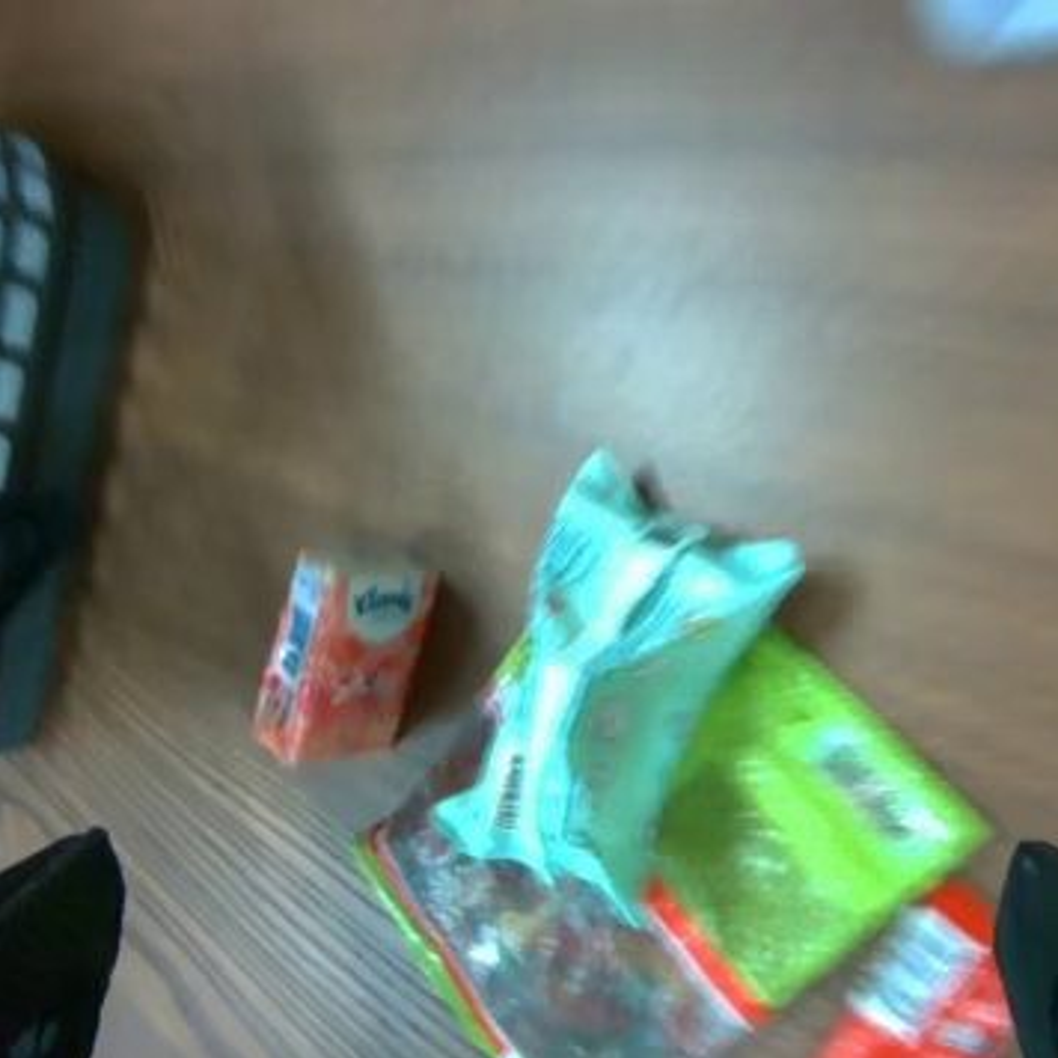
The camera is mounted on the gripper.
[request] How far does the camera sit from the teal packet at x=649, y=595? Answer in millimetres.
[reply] Looks like 271 mm.
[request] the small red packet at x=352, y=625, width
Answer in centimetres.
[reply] 5.1 cm
